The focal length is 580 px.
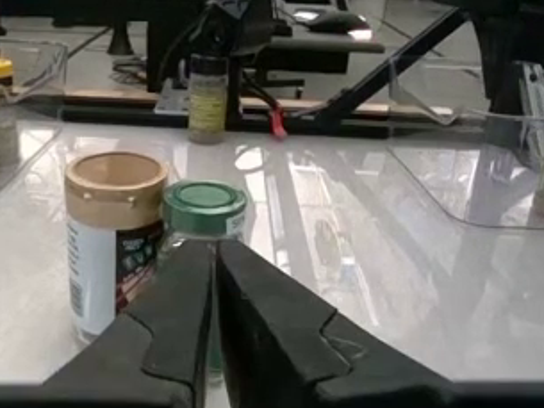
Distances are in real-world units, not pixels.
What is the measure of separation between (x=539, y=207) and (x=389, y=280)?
0.212 m

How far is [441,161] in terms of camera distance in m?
0.701

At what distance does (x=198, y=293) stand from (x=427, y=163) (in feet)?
2.156

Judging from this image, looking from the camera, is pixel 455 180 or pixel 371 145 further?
pixel 371 145

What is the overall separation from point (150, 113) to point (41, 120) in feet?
0.481

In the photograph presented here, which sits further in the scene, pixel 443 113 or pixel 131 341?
pixel 443 113

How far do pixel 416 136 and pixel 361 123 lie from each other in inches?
3.02

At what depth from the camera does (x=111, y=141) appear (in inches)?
26.76

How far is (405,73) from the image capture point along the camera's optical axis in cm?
77.3

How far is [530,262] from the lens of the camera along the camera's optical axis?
521 mm

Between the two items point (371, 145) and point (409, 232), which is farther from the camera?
point (371, 145)

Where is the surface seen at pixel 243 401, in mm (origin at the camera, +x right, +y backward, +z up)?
(-4, -86, -28)

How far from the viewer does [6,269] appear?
1.359 ft

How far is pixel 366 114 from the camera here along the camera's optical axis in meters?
0.807

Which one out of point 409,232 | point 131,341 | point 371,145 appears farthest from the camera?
point 371,145

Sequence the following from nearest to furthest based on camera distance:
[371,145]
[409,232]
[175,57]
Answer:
[409,232] → [371,145] → [175,57]

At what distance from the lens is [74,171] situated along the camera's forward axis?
0.298 m

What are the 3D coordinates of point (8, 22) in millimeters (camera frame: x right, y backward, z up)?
(-532, -1076, 369)

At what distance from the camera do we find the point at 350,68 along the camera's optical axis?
1.186m

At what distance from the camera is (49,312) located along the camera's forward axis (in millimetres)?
378

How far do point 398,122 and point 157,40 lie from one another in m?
0.546

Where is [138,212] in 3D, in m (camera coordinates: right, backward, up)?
(-0.070, -0.296, -0.005)

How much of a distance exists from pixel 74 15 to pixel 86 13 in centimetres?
2.6
